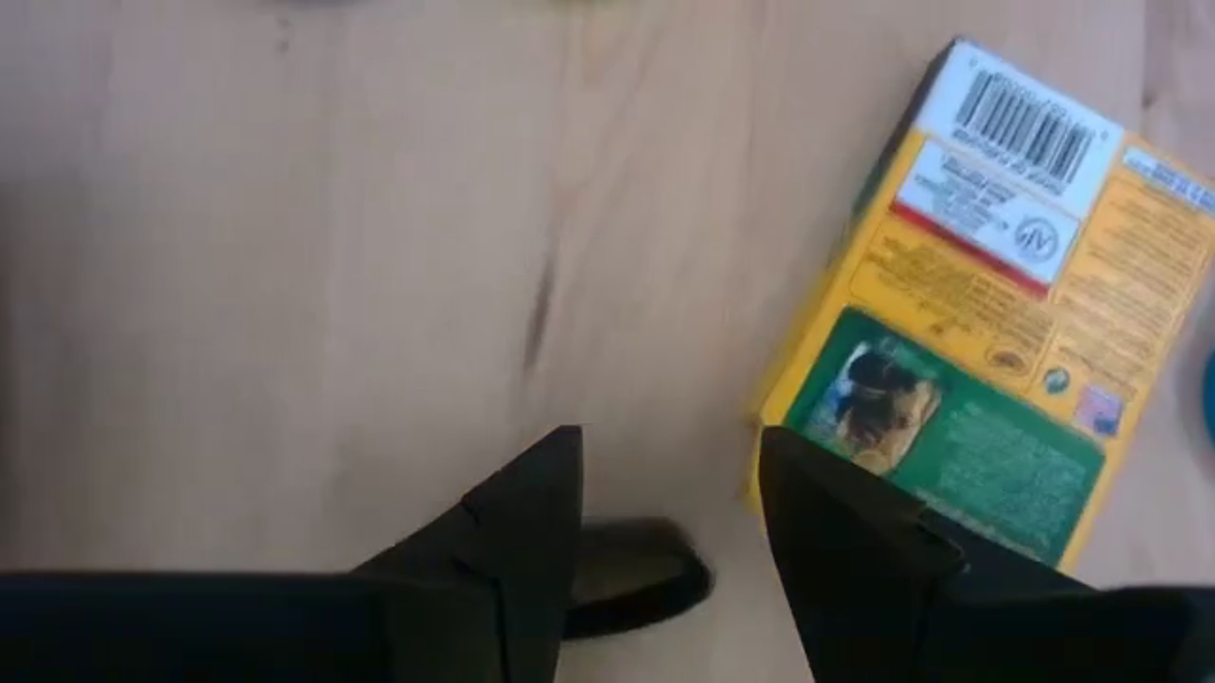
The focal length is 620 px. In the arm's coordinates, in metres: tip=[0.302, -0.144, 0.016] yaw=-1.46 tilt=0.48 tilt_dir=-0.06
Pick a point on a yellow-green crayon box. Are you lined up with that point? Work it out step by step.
Yellow-green crayon box: at (969, 369)
Where the gripper would land: (652, 449)
Offset right in the image ≈ 0.063 m
Offset up in the image ≈ 0.016 m
Image right, in the arm's axes = (cos(yaw), sin(yaw)) = (cos(-1.46), sin(-1.46)) = (0.111, -0.994)
Image up, in the arm's axes = (-sin(yaw), cos(yaw)) = (0.994, 0.111)
Move = offset right · image right + offset up · image up = 0.063 · (0.111, -0.994) + 0.016 · (0.994, 0.111) = (0.023, -0.061) m
Target = tip + move = (0.302, -0.144) + (0.023, -0.061) = (0.325, -0.205) m
Length of the move = √(0.023² + (-0.061)²) = 0.065 m
Lined up (within 0.02 m)? 0.065 ≥ 0.02, so no
